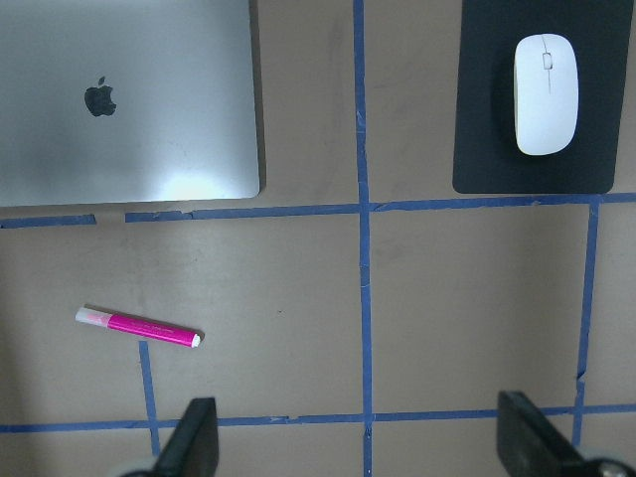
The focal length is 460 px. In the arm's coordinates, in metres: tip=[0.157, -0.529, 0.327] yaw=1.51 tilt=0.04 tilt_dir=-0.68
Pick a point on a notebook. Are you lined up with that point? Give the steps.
Notebook: pixel (124, 100)
Spot straight below the gripper: (339, 254)
Error right in the image ≈ -0.212 m
Error up in the image ≈ 0.159 m
Image right, in the arm's axes = (cos(yaw), sin(yaw)) = (cos(1.51), sin(1.51)) = (0.061, 0.998)
Image up, in the arm's axes = (-sin(yaw), cos(yaw)) = (-0.998, 0.061)
Move = error right * image right + error up * image up = -0.212 * (0.061, 0.998) + 0.159 * (-0.998, 0.061) = (-0.172, -0.202) m
New position = tip + move = (0.157, -0.529) + (-0.172, -0.202) = (-0.015, -0.731) m
Distance to move = sqrt((-0.172)^2 + (-0.202)^2) = 0.265 m
Lined up (within 0.02 m)? 0.265 >= 0.02, so no
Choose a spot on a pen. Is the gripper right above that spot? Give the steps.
Pen: pixel (139, 325)
Spot straight below the gripper: (339, 254)
Error right in the image ≈ -0.218 m
Error up in the image ≈ -0.075 m
Image right, in the arm's axes = (cos(yaw), sin(yaw)) = (cos(1.51), sin(1.51)) = (0.061, 0.998)
Image up, in the arm's axes = (-sin(yaw), cos(yaw)) = (-0.998, 0.061)
Move = error right * image right + error up * image up = -0.218 * (0.061, 0.998) + (-0.075) * (-0.998, 0.061) = (0.062, -0.222) m
New position = tip + move = (0.157, -0.529) + (0.062, -0.222) = (0.219, -0.751) m
Distance to move = sqrt(0.062^2 + (-0.222)^2) = 0.230 m
Lined up (within 0.02 m)? 0.230 >= 0.02, so no
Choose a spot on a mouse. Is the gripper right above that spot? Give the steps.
Mouse: pixel (546, 93)
Spot straight below the gripper: (339, 254)
Error right in the image ≈ 0.196 m
Error up in the image ≈ 0.157 m
Image right, in the arm's axes = (cos(yaw), sin(yaw)) = (cos(1.51), sin(1.51)) = (0.061, 0.998)
Image up, in the arm's axes = (-sin(yaw), cos(yaw)) = (-0.998, 0.061)
Move = error right * image right + error up * image up = 0.196 * (0.061, 0.998) + 0.157 * (-0.998, 0.061) = (-0.145, 0.205) m
New position = tip + move = (0.157, -0.529) + (-0.145, 0.205) = (0.012, -0.324) m
Distance to move = sqrt((-0.145)^2 + 0.205^2) = 0.251 m
Lined up (within 0.02 m)? 0.251 >= 0.02, so no
